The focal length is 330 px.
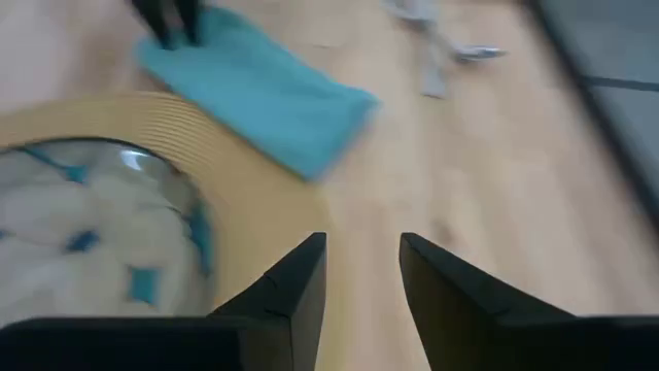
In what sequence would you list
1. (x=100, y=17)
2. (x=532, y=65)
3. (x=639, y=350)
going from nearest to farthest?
(x=639, y=350), (x=100, y=17), (x=532, y=65)

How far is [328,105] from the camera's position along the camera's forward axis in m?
0.353

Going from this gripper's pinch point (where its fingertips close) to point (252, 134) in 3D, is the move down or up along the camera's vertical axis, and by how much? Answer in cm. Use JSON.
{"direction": "up", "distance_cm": 6.9}

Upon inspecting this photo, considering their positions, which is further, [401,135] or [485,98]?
[485,98]

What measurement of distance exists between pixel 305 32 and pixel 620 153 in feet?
1.284

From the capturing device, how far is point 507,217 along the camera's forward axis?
31.7 cm

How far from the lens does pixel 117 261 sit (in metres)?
0.233

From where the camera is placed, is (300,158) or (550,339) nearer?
(550,339)

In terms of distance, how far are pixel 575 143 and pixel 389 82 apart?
227mm

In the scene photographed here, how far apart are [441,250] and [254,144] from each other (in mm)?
251

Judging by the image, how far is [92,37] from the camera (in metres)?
0.351

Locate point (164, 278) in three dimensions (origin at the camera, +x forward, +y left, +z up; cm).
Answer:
(23.0, 11.7, -6.3)

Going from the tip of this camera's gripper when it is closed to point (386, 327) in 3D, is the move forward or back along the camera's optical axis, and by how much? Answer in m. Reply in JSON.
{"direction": "forward", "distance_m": 0.141}

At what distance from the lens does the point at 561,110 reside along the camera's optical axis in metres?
0.410

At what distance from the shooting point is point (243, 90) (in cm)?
33.9

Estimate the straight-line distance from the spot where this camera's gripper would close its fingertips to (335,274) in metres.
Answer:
0.163

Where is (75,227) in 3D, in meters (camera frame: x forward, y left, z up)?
(0.240, 0.187, -0.028)

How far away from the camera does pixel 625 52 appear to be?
1.966 m

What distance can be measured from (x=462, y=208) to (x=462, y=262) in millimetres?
251

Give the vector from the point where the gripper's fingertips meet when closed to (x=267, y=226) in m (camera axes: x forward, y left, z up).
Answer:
(0.165, 0.064, -0.013)

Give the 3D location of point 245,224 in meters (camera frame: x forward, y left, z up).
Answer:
(0.272, 0.071, -0.029)

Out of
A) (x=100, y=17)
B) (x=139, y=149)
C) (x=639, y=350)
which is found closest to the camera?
(x=639, y=350)

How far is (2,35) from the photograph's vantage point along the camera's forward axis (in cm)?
33.3

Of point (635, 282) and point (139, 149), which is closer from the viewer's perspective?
point (139, 149)

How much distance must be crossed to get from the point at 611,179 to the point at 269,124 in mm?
375

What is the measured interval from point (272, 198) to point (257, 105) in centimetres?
10.6

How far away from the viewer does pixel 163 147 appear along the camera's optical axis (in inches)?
11.61
